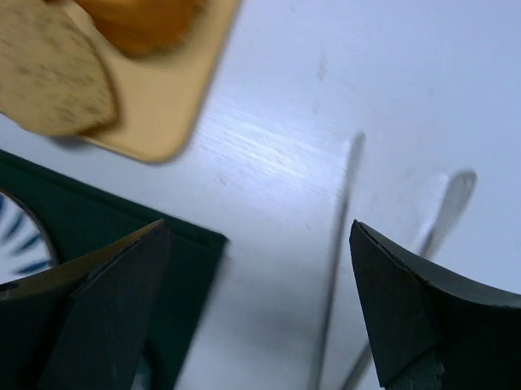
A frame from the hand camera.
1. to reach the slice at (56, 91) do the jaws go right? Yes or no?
No.
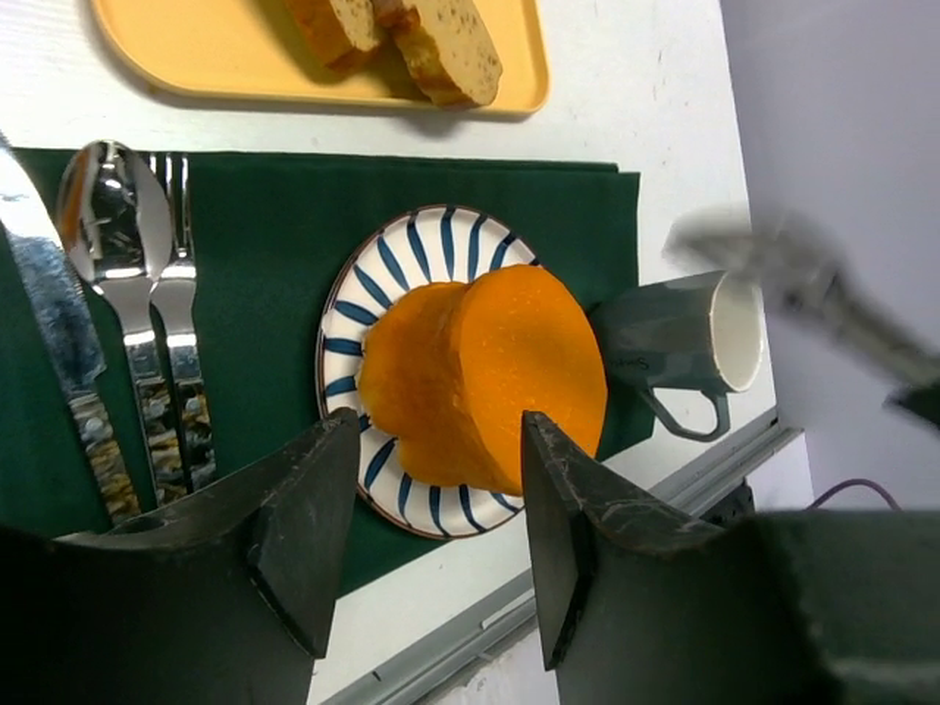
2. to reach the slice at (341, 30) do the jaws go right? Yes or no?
No.
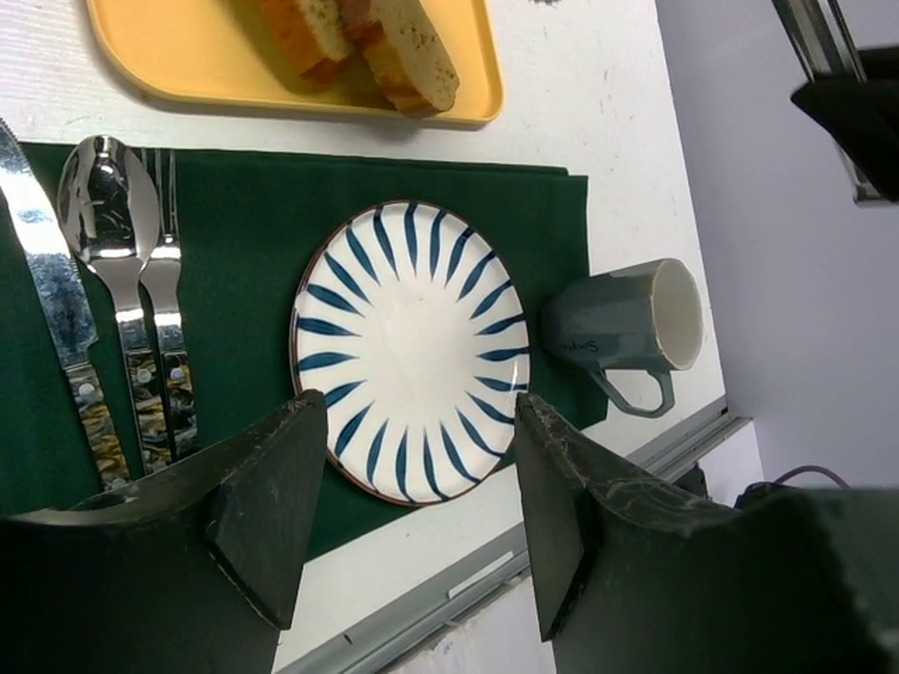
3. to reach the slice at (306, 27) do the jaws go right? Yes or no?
No.
